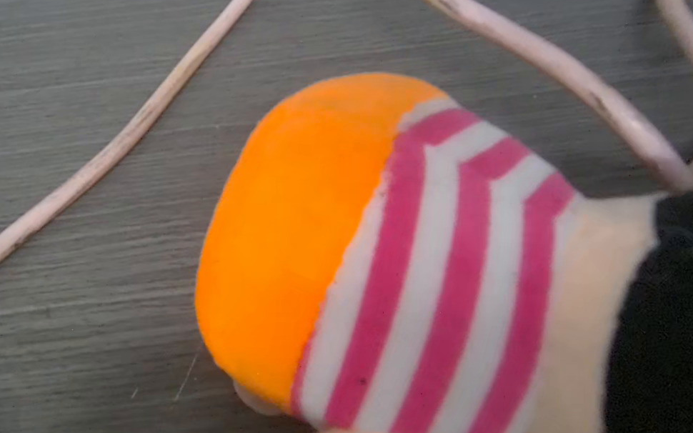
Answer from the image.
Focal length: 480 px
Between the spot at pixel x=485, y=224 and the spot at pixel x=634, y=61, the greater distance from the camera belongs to the spot at pixel x=634, y=61.
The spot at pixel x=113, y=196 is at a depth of 16.3 cm.
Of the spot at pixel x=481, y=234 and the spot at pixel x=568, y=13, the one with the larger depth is the spot at pixel x=568, y=13.
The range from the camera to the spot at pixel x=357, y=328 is 9.0 cm.
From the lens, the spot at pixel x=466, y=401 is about 9.5 cm away.
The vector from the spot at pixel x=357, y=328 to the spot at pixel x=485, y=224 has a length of 3.0 cm.
